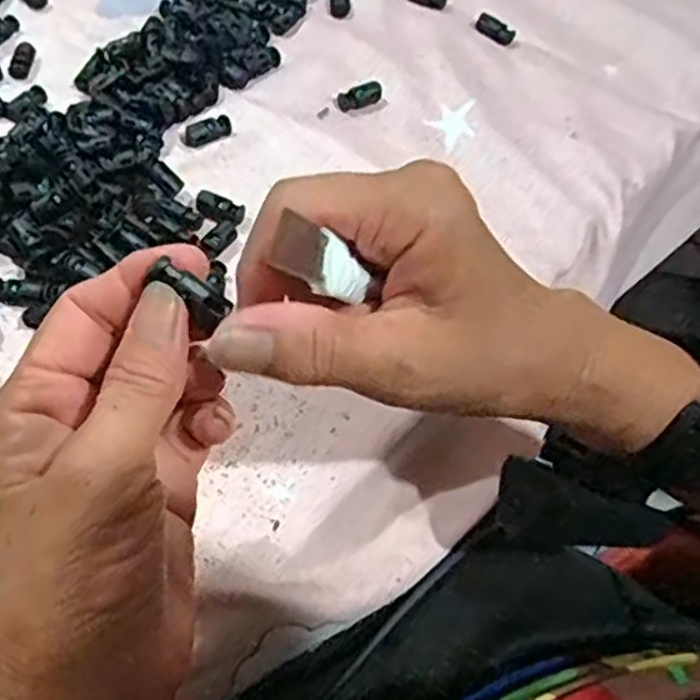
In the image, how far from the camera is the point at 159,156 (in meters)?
0.42

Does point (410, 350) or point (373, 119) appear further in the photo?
point (373, 119)

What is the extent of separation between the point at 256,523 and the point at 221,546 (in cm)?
1.8

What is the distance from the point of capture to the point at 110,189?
1.282 feet

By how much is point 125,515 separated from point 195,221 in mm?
244

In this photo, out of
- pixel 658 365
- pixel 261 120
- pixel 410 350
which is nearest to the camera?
pixel 410 350

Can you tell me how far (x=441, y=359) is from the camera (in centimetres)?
22.6

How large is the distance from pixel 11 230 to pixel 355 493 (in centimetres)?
21.7

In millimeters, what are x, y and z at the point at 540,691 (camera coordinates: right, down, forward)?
(68, 126, 285)

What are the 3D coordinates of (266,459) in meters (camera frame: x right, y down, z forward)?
(-0.039, 0.049, 0.332)

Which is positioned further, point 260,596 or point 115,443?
point 260,596

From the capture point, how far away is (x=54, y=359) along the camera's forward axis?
0.700ft

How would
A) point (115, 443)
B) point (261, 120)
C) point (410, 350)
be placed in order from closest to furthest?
point (115, 443), point (410, 350), point (261, 120)

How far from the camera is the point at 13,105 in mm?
427

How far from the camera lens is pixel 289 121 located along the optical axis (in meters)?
0.45

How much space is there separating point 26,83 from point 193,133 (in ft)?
0.40

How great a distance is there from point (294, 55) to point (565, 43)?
0.18m

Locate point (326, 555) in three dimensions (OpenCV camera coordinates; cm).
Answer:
(-1.2, 8.8, 31.9)

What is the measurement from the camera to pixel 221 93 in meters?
0.46

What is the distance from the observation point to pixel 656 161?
46.8 centimetres

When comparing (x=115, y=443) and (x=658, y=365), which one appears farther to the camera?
(x=658, y=365)

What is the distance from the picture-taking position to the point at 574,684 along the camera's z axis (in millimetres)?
286

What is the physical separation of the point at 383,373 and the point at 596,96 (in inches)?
13.43
